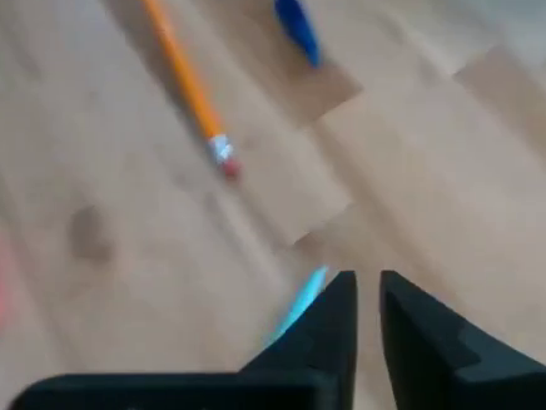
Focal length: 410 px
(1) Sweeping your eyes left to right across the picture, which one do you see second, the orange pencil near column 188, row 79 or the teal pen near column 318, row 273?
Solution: the teal pen
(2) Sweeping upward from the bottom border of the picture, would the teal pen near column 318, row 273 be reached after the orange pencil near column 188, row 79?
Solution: no
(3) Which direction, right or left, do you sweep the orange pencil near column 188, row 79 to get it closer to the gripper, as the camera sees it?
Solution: right
